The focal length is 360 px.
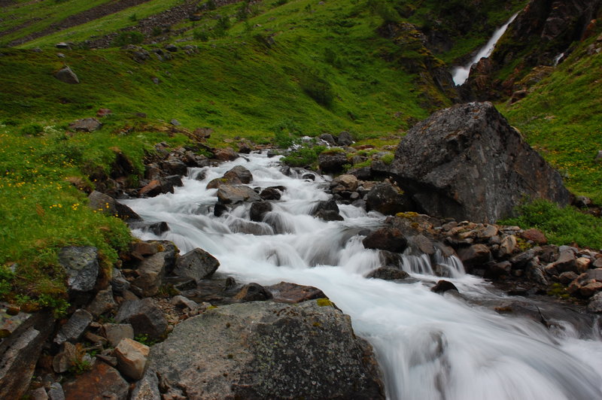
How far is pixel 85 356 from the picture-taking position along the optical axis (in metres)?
4.23

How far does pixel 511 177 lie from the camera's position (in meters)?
13.1

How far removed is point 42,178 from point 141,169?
563 cm

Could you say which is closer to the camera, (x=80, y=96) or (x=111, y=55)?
(x=80, y=96)

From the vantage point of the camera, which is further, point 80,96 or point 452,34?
point 452,34

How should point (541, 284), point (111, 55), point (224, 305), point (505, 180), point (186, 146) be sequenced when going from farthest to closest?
point (111, 55), point (186, 146), point (505, 180), point (541, 284), point (224, 305)

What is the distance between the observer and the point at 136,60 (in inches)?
1382

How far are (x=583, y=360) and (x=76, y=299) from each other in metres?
8.32

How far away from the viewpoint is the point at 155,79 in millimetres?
33781

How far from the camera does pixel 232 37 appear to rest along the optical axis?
56.8m

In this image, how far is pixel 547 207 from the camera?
1223 cm

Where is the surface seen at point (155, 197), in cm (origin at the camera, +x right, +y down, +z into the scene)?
(-577, -10, 1410)

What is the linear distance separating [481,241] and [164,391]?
9835 mm

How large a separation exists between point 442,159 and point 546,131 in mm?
13722

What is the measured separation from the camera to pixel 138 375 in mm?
4195

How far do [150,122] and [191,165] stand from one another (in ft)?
17.4

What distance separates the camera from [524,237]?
1079 centimetres

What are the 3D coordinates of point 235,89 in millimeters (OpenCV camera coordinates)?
(-7216, -12304, 39469)

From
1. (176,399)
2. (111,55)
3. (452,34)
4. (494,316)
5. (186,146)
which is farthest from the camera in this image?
(452,34)

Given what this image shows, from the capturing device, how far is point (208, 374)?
4.54 metres

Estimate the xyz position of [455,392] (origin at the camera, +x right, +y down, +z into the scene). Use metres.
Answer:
(2.40, 2.98, 5.52)

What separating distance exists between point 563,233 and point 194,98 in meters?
31.3

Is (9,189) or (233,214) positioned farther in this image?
(233,214)
